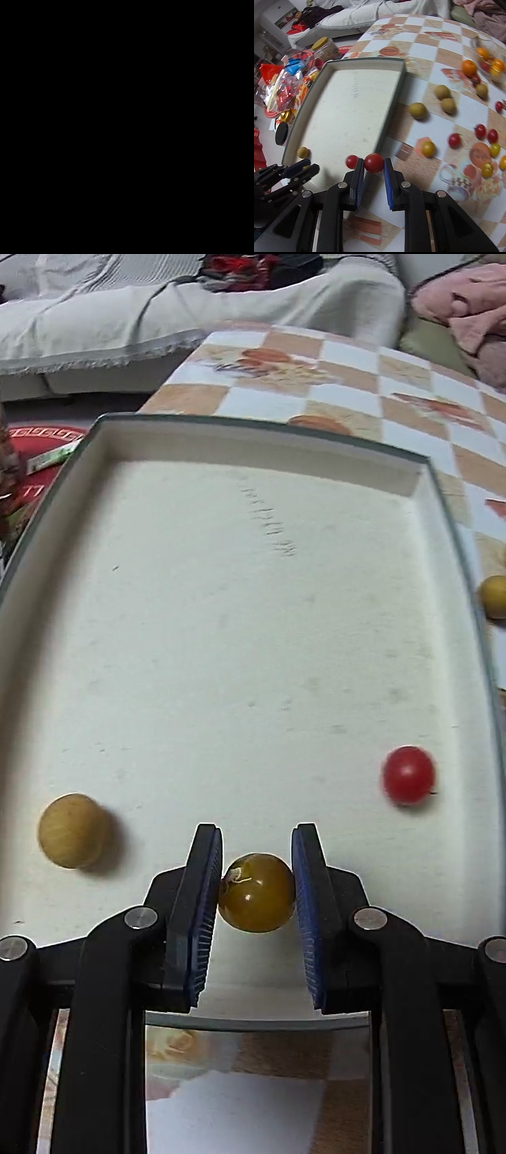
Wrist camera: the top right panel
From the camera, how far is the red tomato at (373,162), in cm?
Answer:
It's about 10.9 centimeters away.
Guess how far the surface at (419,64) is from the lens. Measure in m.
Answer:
Depth: 0.222 meters.
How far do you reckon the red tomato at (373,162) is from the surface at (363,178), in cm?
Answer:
Best guess: 1.9 centimeters.
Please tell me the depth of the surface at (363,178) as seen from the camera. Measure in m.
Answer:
Roughly 0.099 meters.
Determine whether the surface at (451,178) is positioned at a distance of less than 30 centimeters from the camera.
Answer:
yep
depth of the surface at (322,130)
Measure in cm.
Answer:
Close to 22.9 centimeters.
